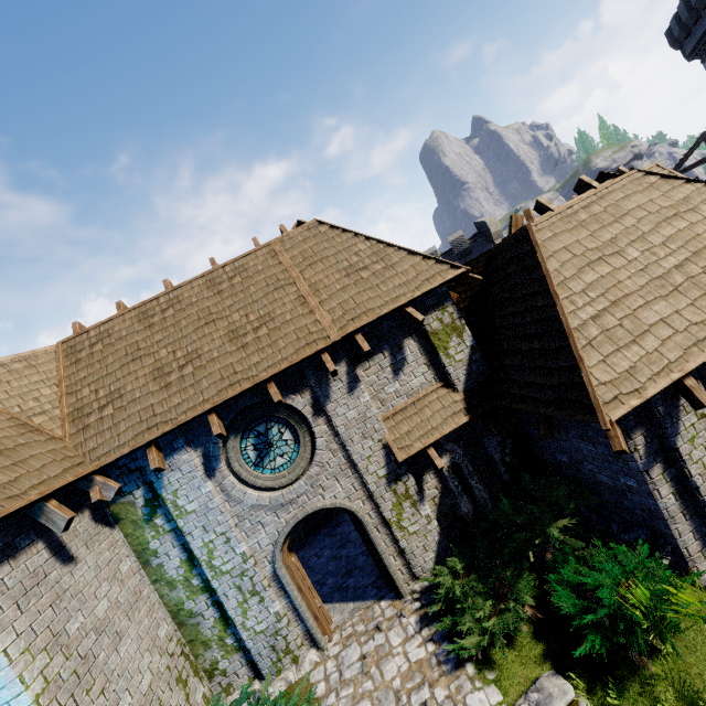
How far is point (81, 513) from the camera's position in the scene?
22.0 ft

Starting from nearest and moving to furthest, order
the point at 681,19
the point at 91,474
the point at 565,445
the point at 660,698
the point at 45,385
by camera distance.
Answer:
the point at 660,698 < the point at 91,474 < the point at 565,445 < the point at 45,385 < the point at 681,19

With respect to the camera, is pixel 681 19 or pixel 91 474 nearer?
pixel 91 474

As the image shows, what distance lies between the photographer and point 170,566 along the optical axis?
7512 mm

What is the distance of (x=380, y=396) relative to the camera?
829 cm

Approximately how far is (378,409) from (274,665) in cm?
587

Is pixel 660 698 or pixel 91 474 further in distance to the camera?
pixel 91 474

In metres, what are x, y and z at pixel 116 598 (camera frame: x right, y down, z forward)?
(-4.34, 4.50, 6.47)

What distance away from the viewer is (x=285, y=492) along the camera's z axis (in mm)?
7770

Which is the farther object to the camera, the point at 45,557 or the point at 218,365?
the point at 218,365

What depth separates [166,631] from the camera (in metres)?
7.20

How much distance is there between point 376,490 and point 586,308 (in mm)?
5585

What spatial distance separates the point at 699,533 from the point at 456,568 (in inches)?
164

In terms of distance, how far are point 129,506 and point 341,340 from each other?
568 centimetres

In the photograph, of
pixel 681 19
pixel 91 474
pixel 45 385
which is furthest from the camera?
pixel 681 19

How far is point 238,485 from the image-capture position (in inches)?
301

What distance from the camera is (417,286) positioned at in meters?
8.09

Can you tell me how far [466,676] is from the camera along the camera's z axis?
6031mm

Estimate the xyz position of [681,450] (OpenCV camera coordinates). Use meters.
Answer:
(5.32, 1.58, 5.72)

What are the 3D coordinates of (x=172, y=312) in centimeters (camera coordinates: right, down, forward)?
(-445, -99, 870)

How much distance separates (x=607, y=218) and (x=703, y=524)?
229 inches

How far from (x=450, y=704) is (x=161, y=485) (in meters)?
6.52

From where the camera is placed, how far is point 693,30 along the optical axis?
2583 cm
